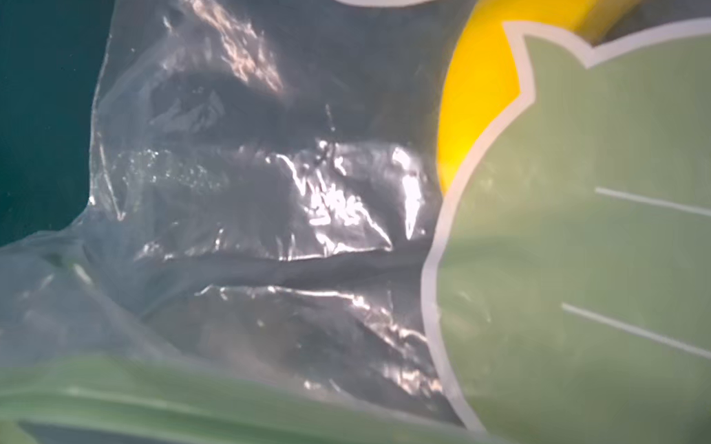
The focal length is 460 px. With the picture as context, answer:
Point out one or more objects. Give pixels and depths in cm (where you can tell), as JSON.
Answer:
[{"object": "green zip strip", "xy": [226, 415]}, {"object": "yellow banana", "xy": [484, 86], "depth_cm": 12.2}]

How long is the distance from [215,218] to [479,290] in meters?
0.10

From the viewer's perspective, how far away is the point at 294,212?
170 mm

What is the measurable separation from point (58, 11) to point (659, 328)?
345mm

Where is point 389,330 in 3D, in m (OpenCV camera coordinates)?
(0.011, 0.032, 0.144)

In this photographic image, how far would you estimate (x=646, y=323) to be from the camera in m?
0.10

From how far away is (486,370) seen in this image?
118 millimetres

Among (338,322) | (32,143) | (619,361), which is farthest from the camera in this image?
(32,143)

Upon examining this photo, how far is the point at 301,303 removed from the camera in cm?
16.0

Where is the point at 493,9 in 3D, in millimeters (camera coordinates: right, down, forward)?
(35, -50, 120)

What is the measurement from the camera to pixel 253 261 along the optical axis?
0.17m

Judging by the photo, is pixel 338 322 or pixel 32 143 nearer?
pixel 338 322

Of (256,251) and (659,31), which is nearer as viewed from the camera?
(659,31)

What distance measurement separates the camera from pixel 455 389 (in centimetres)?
12.0

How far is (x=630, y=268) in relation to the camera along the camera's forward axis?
4.17 inches

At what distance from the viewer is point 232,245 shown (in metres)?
0.18

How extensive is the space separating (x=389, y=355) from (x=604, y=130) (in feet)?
0.27

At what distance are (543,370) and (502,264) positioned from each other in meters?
0.03
